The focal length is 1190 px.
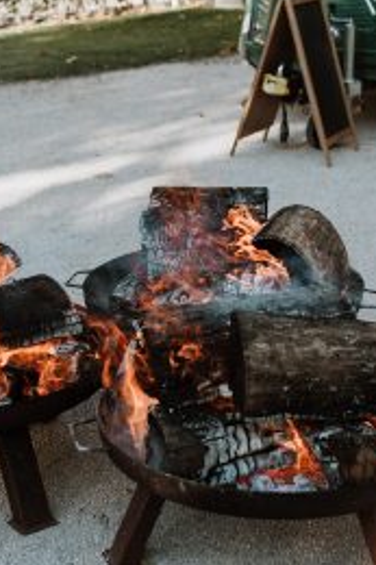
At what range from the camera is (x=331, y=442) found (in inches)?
122

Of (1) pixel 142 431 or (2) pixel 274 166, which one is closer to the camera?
(1) pixel 142 431

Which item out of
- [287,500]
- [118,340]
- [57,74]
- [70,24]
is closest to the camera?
[287,500]

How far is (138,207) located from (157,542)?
3467 mm

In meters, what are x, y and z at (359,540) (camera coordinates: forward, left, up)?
(3.42, -0.49, -0.73)

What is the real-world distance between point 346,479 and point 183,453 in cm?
41

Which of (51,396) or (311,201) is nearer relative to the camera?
(51,396)

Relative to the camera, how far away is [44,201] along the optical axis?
22.3ft

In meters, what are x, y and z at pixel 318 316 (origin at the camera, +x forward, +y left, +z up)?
(3.63, -0.39, -0.10)

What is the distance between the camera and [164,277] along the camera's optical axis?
3.85 metres

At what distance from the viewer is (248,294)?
371 cm

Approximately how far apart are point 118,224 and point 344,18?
2.74m

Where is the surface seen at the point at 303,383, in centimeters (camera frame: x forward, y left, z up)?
(310, -30, -26)

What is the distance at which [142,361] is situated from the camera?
3339mm

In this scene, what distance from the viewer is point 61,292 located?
3.84 metres

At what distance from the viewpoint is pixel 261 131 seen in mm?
8404

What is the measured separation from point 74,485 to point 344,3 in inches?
207

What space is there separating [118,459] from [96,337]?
605 millimetres

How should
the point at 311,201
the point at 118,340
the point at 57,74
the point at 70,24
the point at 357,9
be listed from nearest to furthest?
the point at 118,340, the point at 311,201, the point at 357,9, the point at 57,74, the point at 70,24

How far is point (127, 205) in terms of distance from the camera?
22.0 ft

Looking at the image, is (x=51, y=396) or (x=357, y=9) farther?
(x=357, y=9)

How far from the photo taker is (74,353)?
11.8 feet

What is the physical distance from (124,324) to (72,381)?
0.79 ft
